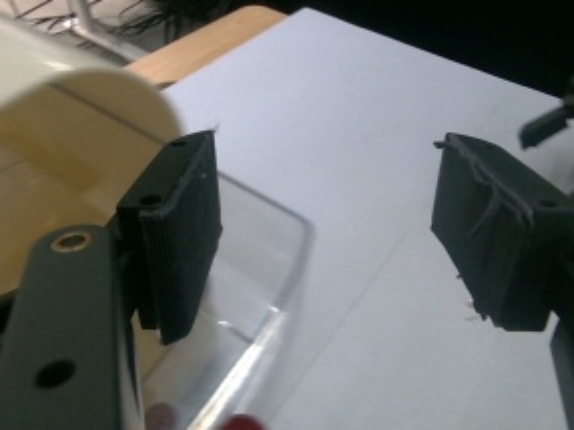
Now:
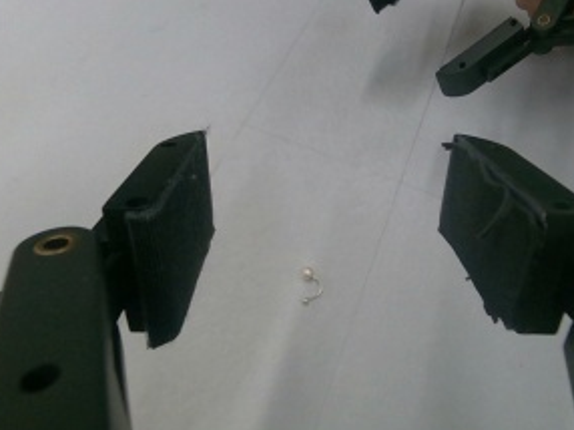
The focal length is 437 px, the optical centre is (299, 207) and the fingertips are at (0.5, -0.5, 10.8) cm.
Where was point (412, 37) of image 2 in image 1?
[543, 166]
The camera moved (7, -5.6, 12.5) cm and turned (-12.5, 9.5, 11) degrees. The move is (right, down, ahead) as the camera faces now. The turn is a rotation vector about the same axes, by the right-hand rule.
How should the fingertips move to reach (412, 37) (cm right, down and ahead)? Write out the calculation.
In image 1: (543, 166)
Lens distortion: small, but the parallax is too slight for a reliable depth
Depth by eye ≈ 29.5 cm
Right of the camera = (x - centre x) * depth / focal length = (412 - 299) * 29.5 / 437 = 7.6 cm
Down from the camera = (y - centre y) * depth / focal length = (37 - 207) * 29.5 / 437 = -11.5 cm
From the fingertips = (right, down, depth) - fingertips = (7.6, -11.5, 29.5) - (0.5, -0.5, 10.8) = (7.1, -11.0, 18.7) cm
Between the fingers? no
